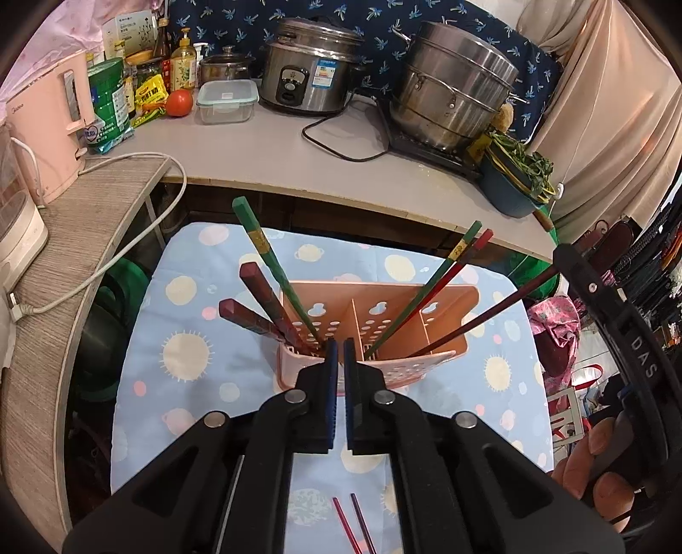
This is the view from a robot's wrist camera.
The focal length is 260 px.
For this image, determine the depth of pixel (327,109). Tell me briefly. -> 22.6 inches from the camera.
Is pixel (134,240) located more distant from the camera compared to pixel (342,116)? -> no
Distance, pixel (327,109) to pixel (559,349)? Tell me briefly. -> Best guess: 47.3 inches.
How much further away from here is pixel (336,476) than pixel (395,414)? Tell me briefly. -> Approximately 6.3 inches.
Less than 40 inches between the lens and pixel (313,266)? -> yes
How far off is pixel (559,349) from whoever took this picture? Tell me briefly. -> About 30.3 inches from the camera.
